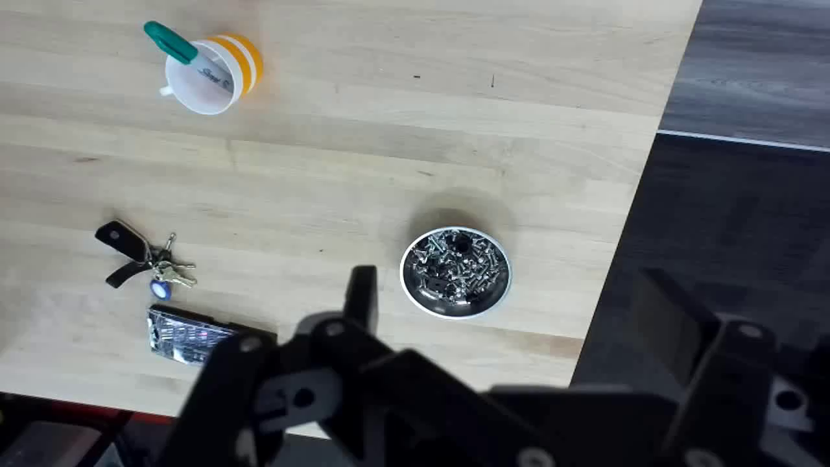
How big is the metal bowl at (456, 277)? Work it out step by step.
Physical size ≈ 14.8 cm
Edges: (399, 273), (511, 273)
Size in pixels = 511 − 399 = 112 px
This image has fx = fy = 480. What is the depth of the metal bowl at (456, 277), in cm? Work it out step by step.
Distance = focal length × physical size / size in pixels = 480 × 14.8 / 112 = 63.4 cm
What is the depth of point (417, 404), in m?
0.084
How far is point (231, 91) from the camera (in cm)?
54.2
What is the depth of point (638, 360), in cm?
190.3
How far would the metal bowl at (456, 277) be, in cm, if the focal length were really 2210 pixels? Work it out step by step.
Distance = focal length × physical size / size in pixels = 2210 × 14.8 / 112 = 292.0 cm
